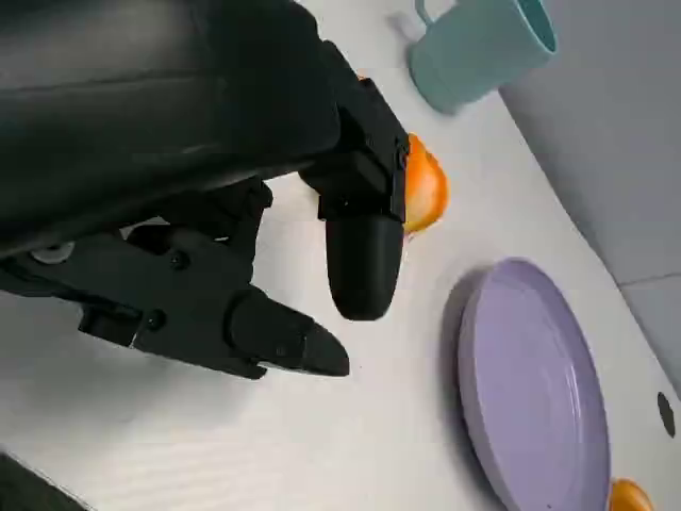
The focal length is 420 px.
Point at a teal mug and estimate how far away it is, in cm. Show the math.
Position in the image: (478, 43)
Opposite edges: (407, 56), (551, 56)
Apparent size = 551 − 407 = 144 px
Physical size ≈ 11.3 cm
Distance = focal length × physical size ÷ apparent size = 420 × 11.3 ÷ 144 = 33.0 cm
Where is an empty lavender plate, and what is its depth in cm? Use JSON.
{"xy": [533, 382], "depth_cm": 32.8}
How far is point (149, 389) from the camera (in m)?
0.151
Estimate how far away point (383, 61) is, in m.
0.326
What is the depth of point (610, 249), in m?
0.557
